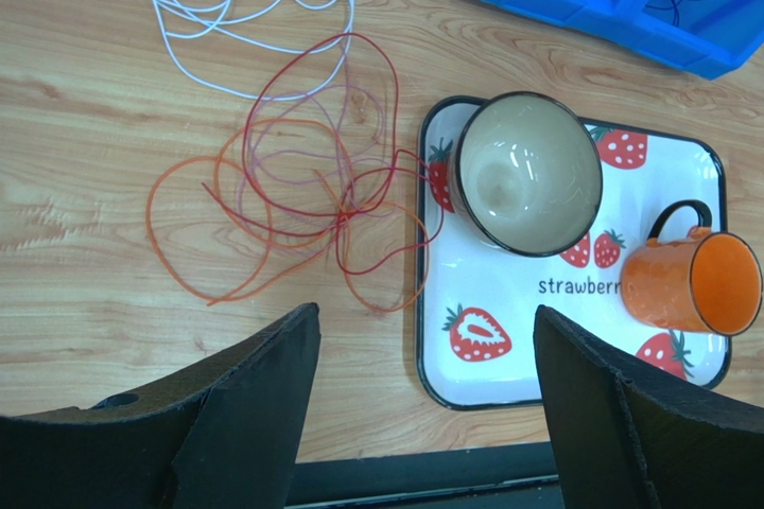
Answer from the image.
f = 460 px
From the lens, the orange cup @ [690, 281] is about 37.7 centimetres away.
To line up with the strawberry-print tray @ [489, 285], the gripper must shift right.
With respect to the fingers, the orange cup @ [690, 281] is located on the right.
